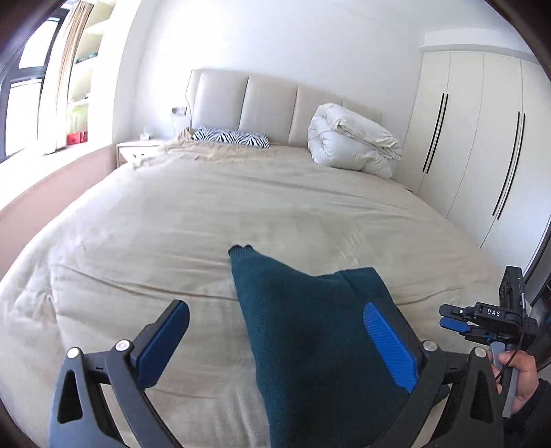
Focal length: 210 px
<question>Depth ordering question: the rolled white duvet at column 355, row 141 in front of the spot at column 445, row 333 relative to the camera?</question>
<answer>no</answer>
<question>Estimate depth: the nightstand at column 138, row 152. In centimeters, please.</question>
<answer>146.4cm</answer>
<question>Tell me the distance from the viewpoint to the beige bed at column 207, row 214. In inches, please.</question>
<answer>19.1in</answer>
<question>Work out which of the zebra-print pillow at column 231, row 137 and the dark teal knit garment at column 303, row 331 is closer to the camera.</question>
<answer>the dark teal knit garment</answer>
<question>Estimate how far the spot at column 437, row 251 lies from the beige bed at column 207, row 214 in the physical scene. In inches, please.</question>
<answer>29.7in</answer>
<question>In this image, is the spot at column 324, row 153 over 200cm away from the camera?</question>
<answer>no</answer>
